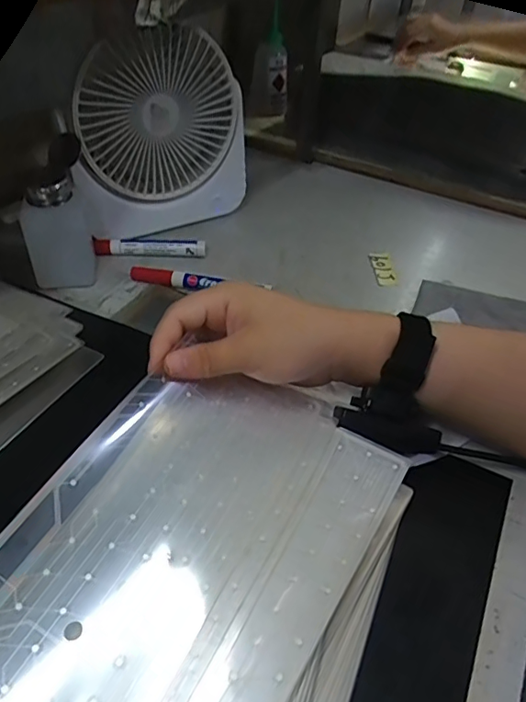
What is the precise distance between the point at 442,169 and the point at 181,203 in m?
0.396

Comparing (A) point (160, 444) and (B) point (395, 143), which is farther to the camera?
(B) point (395, 143)

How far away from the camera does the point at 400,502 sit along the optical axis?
1.085 feet

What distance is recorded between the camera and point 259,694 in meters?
0.237

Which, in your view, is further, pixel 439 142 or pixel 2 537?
pixel 439 142

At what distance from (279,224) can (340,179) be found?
159 mm

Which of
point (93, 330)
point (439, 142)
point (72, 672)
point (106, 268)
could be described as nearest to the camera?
point (72, 672)

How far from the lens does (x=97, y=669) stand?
0.785ft

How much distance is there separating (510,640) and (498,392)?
15.7cm

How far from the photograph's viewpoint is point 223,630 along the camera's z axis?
0.843 ft

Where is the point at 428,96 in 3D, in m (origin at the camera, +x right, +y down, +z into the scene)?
(0.211, -0.324, 0.663)

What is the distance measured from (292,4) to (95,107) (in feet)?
1.405

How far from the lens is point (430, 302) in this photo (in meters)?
0.509

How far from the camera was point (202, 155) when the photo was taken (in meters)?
0.561

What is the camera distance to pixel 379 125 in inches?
30.54

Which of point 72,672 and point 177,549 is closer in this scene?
point 72,672

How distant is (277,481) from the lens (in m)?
0.321

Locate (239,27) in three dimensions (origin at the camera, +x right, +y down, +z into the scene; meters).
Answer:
(-0.040, -0.540, 0.867)

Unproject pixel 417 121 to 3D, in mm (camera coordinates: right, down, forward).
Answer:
(210, -311, 705)

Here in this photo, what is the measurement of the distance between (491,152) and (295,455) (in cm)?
55.2

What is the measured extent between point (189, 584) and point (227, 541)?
0.031 metres

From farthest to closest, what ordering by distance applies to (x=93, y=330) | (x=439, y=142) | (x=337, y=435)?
(x=439, y=142), (x=93, y=330), (x=337, y=435)

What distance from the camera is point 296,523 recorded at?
302 mm
